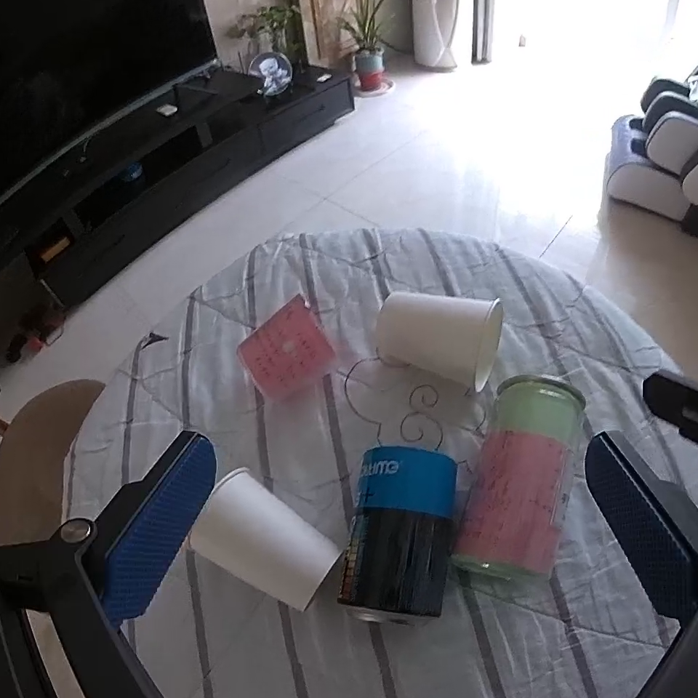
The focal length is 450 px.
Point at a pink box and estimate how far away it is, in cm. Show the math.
Location: (288, 350)
Edges: (251, 376), (321, 327)
Span in pixels = √((321 − 251)² + (376 − 327)²) = 85 px
Physical span ≈ 6.5 cm
Distance = focal length × physical span / span in pixels = 450 × 6.5 / 85 = 34.4 cm
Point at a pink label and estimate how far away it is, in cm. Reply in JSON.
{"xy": [514, 511], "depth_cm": 23.6}
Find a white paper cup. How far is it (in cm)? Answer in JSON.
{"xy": [243, 531], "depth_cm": 23.4}
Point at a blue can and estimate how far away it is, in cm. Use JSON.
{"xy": [400, 531], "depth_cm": 23.6}
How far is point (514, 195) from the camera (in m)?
1.608
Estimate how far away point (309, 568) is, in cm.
23.0
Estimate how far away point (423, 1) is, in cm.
208.6
